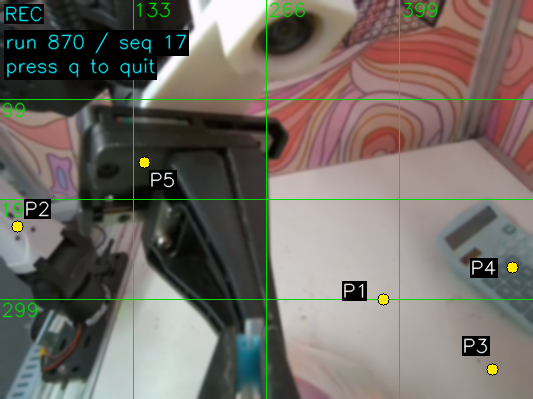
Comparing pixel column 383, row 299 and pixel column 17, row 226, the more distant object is pixel column 383, row 299.
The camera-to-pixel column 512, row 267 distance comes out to 0.424 m.
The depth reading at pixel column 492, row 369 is 0.372 m.
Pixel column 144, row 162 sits 0.113 m from the camera.
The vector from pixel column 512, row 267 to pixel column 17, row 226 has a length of 0.630 m.
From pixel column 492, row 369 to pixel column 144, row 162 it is 0.438 m.
